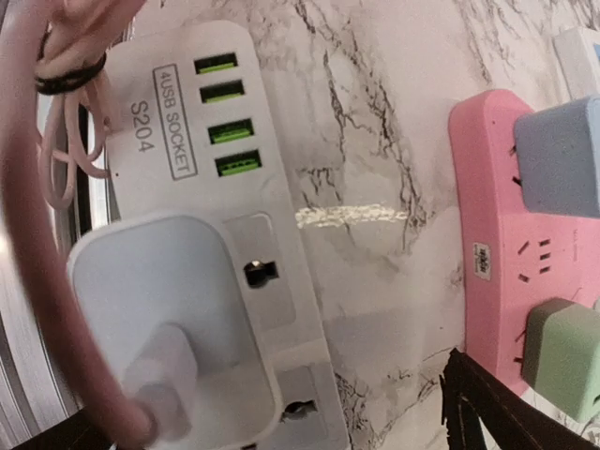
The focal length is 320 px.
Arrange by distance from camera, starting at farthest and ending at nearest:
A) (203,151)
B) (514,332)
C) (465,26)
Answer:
1. (465,26)
2. (514,332)
3. (203,151)

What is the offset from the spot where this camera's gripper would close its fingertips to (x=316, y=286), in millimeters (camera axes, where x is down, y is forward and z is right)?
(-27, 33, 8)

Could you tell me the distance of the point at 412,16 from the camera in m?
0.132

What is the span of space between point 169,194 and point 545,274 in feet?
0.513

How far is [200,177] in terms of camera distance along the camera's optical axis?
0.280 ft

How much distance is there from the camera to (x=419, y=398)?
14.3 centimetres

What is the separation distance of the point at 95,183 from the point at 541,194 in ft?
0.556

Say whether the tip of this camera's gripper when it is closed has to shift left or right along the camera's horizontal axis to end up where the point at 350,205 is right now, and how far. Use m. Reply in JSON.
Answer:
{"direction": "right", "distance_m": 0.022}

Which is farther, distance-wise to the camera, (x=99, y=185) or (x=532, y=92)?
(x=532, y=92)

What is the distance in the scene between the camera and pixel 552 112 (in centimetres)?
8.7

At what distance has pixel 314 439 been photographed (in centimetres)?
9.7

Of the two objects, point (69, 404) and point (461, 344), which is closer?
point (69, 404)

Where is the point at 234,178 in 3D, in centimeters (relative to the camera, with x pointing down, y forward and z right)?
(-1.2, 8.7, -1.6)

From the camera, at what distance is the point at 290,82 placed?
0.395ft

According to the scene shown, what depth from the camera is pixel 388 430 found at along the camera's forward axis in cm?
14.0

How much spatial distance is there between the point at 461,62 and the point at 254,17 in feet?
0.352

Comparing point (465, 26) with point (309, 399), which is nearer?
point (309, 399)

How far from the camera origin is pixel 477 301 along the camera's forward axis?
0.435ft

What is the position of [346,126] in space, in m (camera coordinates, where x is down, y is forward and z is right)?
(-0.039, 0.126, 0.022)

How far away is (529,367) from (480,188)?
0.285 feet

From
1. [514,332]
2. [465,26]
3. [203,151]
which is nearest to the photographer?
[203,151]

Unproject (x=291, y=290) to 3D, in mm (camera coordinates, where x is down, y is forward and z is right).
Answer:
(19, 92, 0)

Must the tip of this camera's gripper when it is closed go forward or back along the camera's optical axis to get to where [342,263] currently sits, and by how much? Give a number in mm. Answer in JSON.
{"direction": "forward", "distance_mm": 35}

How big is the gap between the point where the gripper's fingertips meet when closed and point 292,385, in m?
0.001

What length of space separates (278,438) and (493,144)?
0.135m

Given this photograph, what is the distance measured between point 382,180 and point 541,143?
0.068 metres

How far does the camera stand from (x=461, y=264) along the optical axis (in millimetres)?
143
